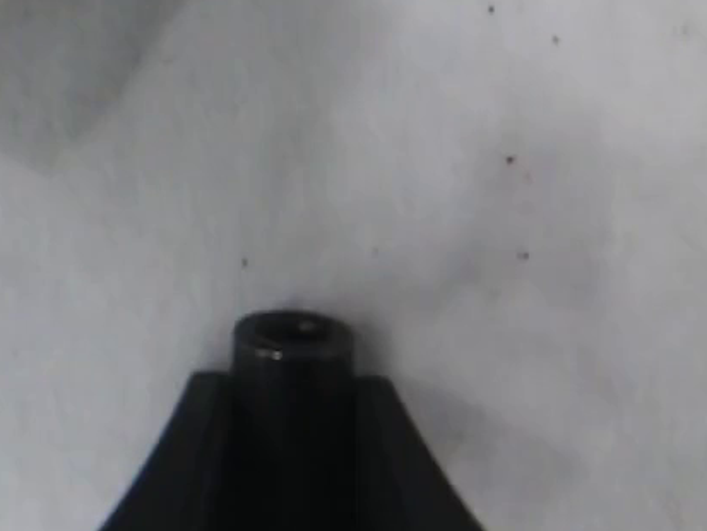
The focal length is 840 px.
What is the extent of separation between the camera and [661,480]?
0.468ft

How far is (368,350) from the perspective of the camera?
0.130 m

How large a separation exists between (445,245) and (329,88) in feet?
0.097

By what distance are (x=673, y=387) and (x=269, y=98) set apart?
7.7 cm

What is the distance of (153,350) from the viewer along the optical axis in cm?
12.7

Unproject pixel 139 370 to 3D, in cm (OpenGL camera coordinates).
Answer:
(-3.2, -1.6, -12.7)

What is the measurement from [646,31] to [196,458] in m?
0.086

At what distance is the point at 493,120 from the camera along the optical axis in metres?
0.124

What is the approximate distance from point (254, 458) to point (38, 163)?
0.052 metres

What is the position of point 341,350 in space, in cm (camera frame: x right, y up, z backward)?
(-0.2, -1.0, -10.5)

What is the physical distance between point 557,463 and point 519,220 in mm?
40

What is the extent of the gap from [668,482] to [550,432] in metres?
0.021

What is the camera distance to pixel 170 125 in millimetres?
118

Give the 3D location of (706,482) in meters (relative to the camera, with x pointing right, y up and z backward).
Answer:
(0.055, -0.034, -0.144)

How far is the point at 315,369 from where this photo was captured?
10.1 cm

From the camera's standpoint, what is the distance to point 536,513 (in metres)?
0.141

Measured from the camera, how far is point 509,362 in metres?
0.135

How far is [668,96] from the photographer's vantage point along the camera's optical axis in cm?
12.7
